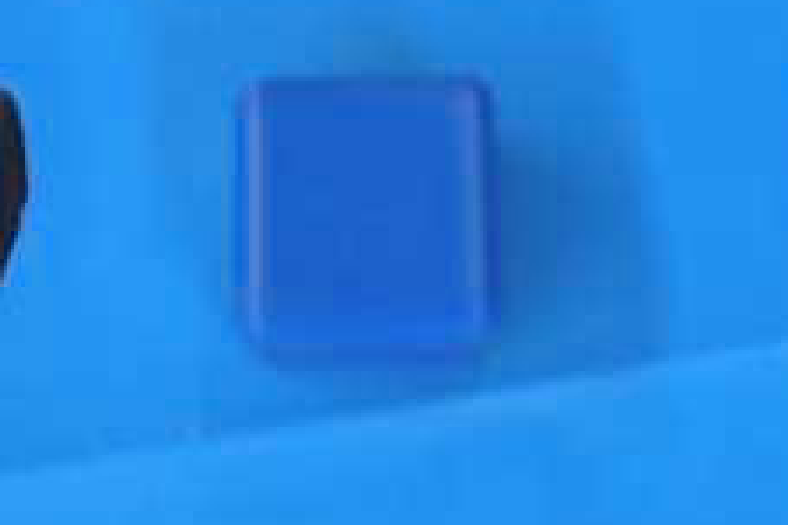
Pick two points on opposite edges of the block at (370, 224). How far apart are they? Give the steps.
Real span ≈ 4.1 cm
Endpoints: (236, 224), (495, 224)
Span in pixels = 495 − 236 = 259 px
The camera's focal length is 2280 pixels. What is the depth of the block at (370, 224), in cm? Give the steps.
Distance = focal length × real span / span in pixels = 2280 × 4.1 / 259 = 36.1 cm
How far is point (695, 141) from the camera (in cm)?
41.2
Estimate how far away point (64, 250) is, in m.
0.396
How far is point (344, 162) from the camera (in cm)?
36.6
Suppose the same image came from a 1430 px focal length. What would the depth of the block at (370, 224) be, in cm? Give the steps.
Distance = focal length × real span / span in pixels = 1430 × 4.1 / 259 = 22.6 cm
